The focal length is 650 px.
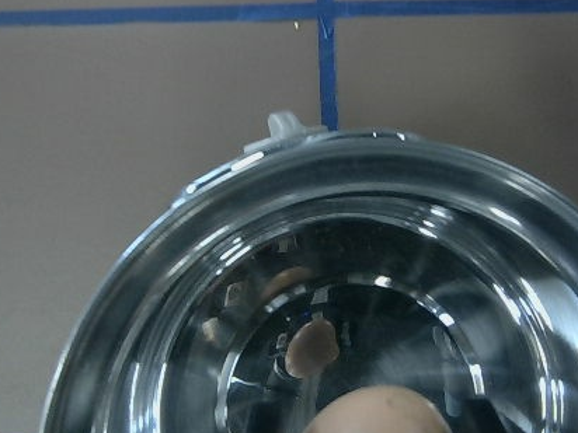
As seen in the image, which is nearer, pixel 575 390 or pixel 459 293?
pixel 575 390

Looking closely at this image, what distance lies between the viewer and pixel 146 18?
0.402 metres

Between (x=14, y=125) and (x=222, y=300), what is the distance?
7.60 inches

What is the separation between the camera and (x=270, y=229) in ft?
0.901

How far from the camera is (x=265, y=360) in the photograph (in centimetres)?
30.6

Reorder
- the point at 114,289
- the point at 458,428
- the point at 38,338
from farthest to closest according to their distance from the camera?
the point at 38,338 → the point at 114,289 → the point at 458,428

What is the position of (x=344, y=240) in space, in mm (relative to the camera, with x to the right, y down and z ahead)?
(25, 11, 289)

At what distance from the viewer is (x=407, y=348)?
12.15 inches

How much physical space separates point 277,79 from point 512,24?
0.154m

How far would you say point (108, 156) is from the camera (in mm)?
394

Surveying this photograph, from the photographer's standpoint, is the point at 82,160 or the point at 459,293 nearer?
the point at 459,293

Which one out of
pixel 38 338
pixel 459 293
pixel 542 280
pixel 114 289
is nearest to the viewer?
pixel 114 289

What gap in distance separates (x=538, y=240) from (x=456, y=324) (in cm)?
7.3

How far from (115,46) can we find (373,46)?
15.8 cm

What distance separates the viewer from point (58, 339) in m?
0.383

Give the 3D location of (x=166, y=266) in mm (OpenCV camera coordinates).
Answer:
(-46, 19, 249)

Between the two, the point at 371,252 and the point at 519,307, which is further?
the point at 371,252

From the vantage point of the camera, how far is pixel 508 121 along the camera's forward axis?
15.73 inches

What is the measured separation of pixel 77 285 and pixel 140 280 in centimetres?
16.1

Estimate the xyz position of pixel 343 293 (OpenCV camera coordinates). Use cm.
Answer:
(2.5, 3.6, 30.5)

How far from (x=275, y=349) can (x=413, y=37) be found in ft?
0.712

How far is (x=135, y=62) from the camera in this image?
1.309 ft

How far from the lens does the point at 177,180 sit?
0.393 meters
